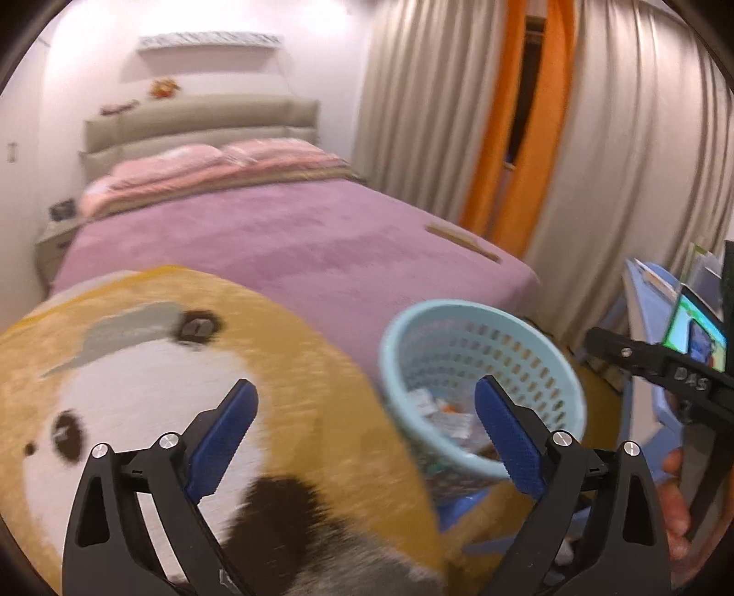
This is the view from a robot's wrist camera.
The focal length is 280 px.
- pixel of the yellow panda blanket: 138,367
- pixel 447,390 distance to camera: 0.45 m
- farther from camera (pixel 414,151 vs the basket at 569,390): Pixel 414,151
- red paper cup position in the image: Not found
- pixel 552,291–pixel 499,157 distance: 0.90 m
